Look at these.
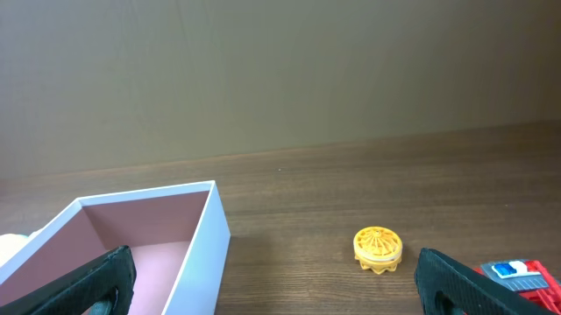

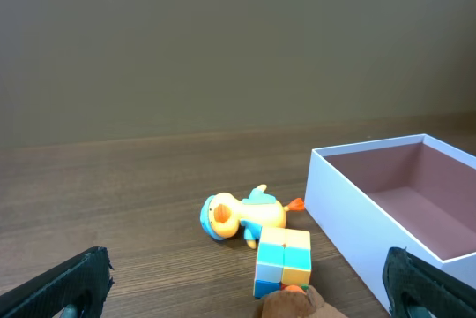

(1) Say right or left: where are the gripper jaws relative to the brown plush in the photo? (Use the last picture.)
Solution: Left
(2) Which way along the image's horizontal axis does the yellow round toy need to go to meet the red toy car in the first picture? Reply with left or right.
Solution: Right
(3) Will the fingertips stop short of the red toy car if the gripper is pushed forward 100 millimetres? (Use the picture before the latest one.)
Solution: No
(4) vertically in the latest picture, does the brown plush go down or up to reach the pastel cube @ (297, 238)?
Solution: Up
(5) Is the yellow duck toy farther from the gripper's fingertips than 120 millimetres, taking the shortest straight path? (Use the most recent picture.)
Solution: Yes
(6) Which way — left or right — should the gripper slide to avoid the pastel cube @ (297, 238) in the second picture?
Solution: Left
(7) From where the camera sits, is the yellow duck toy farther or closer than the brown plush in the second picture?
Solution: Farther
